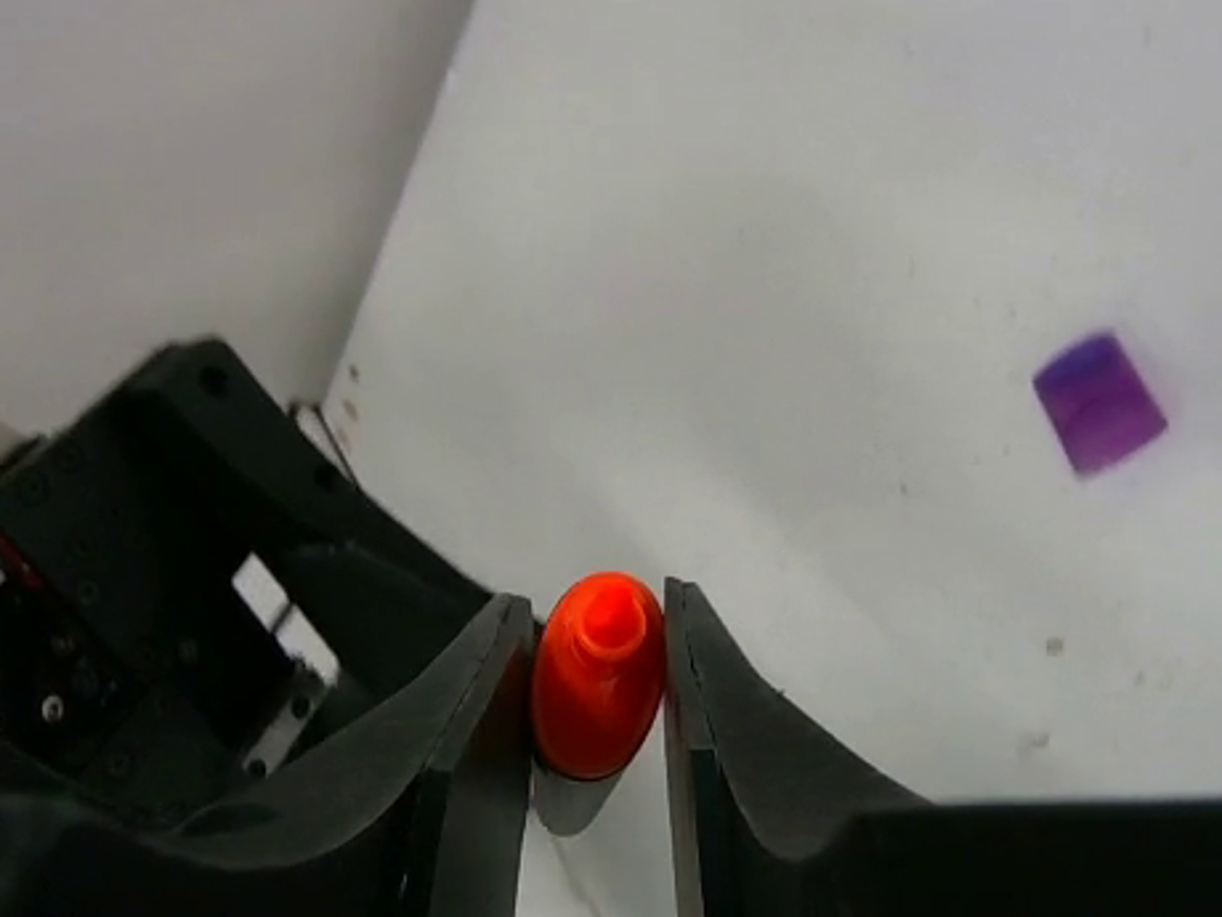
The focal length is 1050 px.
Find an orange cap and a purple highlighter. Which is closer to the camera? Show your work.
Orange cap: at (599, 676), depth ~ 12.6 cm
Purple highlighter: at (1101, 410), depth ~ 26.8 cm
Depths: 12.6 < 26.8
Answer: orange cap
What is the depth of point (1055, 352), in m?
0.29
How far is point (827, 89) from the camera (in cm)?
38.1
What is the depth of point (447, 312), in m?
0.59
